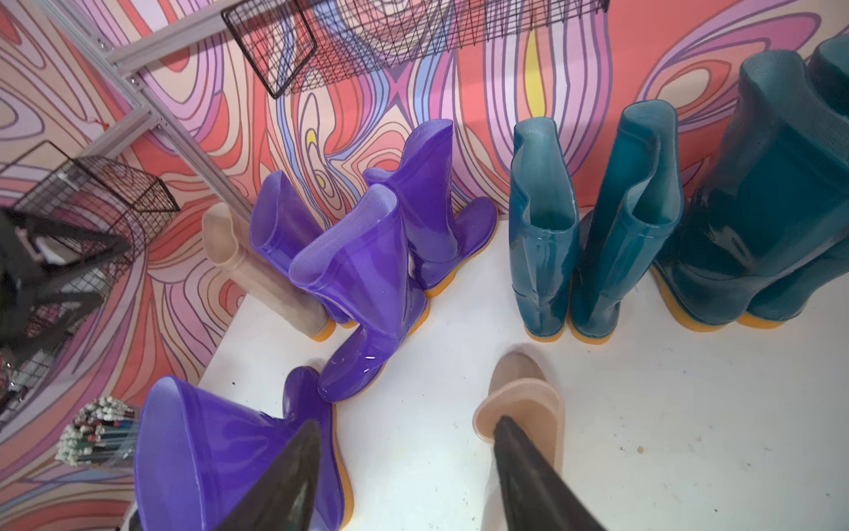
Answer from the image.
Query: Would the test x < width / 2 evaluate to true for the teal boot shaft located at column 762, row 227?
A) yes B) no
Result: B) no
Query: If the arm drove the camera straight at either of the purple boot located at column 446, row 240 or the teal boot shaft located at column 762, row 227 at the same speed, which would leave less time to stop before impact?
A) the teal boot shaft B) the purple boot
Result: A) the teal boot shaft
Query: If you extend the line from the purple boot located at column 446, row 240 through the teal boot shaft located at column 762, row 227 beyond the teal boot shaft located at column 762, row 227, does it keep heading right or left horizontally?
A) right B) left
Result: A) right
